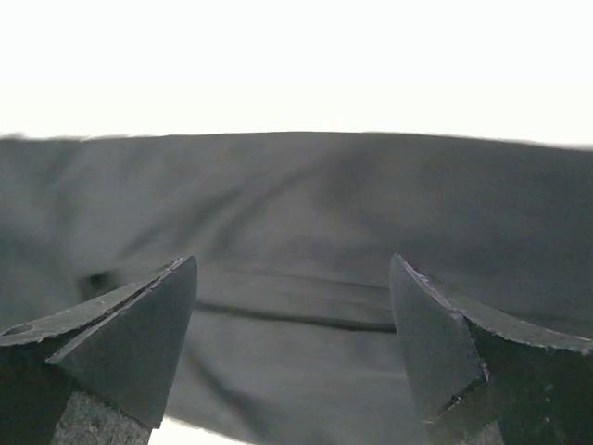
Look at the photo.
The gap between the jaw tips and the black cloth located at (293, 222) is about 4 inches.
